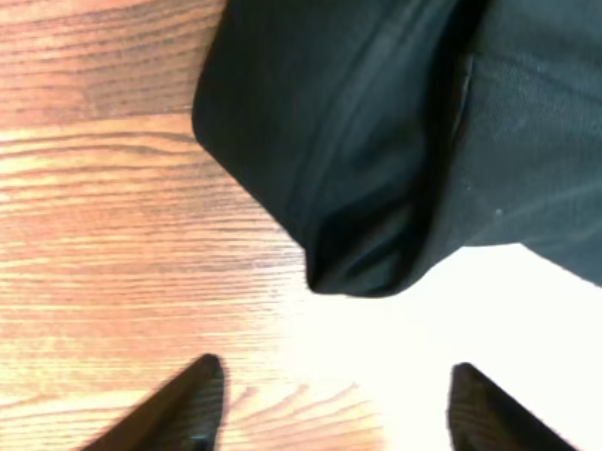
The distance between the lens and the spot at x=47, y=415 is thirty centimetres.
In this image, the depth of the spot at x=140, y=44 is roughly eighteen centimetres.
The distance between the lens and the spot at x=28, y=417 is thirty centimetres.
By my estimate, the spot at x=513, y=224 is nineteen centimetres from the camera.
By my estimate, the spot at x=28, y=92 is nineteen centimetres from the camera.
